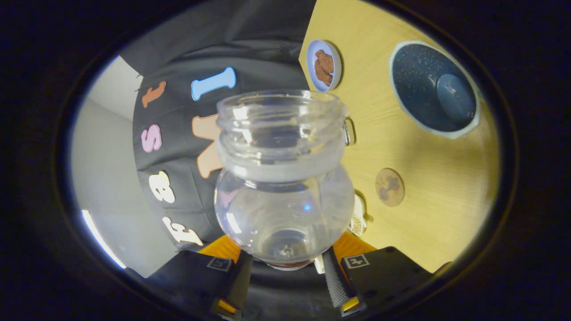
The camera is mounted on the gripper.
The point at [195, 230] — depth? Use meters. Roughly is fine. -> Approximately 0.74 meters.
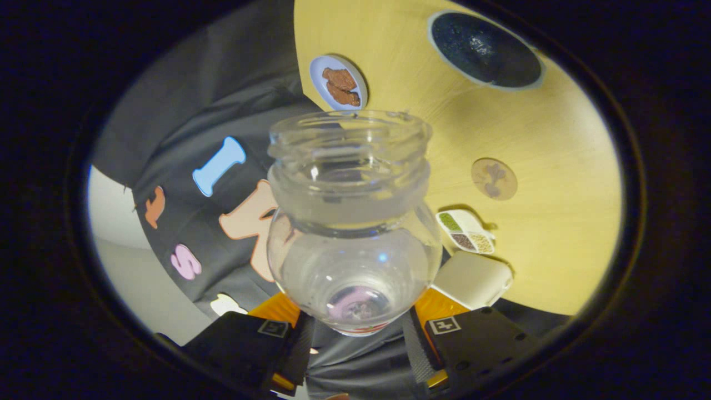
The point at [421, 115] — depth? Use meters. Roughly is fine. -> Approximately 0.27 meters.
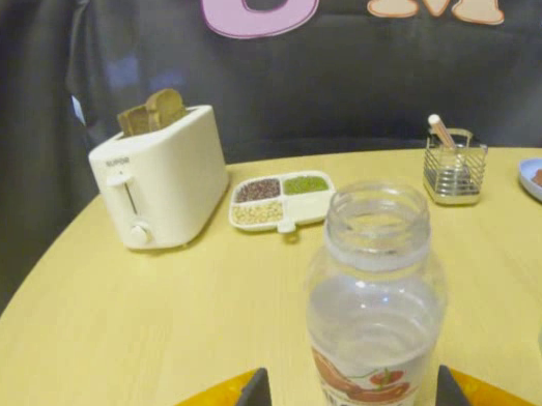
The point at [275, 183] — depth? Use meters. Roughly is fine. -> Approximately 0.51 meters.
